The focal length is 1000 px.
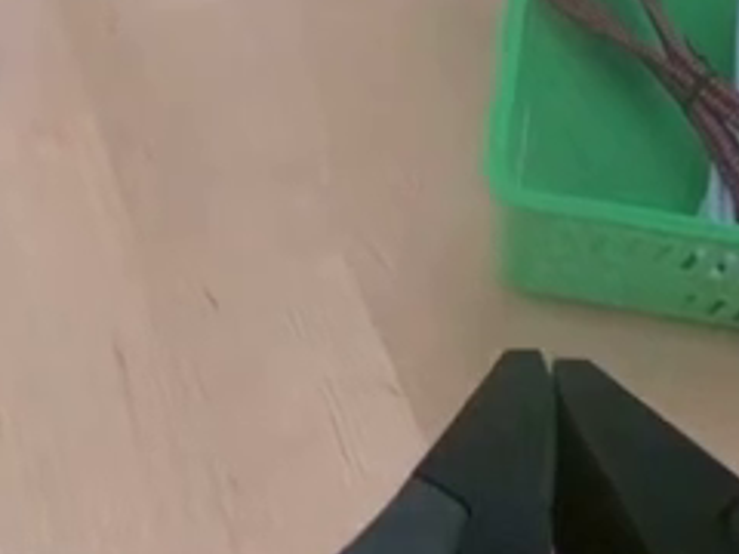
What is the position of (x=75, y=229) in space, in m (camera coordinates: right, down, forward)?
(-0.070, -0.012, 0.249)

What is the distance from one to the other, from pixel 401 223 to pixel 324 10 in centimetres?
7.7

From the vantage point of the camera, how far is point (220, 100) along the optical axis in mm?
273

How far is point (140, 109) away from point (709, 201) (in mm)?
151

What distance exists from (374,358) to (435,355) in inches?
0.57

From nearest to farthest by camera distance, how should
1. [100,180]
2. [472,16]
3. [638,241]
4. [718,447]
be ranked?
[638,241], [718,447], [100,180], [472,16]

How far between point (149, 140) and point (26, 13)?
5.7 cm

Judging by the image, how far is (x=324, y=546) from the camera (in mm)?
211

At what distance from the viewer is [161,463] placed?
21.9 centimetres

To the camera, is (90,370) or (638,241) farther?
(90,370)

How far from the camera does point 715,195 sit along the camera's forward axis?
0.820 feet

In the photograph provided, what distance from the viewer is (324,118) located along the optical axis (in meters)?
0.272

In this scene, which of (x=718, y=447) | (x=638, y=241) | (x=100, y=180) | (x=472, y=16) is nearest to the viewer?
(x=638, y=241)

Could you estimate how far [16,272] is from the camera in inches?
9.53

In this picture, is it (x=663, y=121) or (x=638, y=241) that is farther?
(x=663, y=121)

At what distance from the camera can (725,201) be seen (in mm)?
248

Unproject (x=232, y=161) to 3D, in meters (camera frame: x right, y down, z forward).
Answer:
(-0.035, -0.030, 0.262)

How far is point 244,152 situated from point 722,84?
12.6 centimetres

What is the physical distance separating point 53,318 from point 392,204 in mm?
86

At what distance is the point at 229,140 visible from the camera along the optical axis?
266 millimetres

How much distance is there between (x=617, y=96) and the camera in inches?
11.02

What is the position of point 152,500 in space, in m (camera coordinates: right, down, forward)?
(-0.045, 0.046, 0.215)
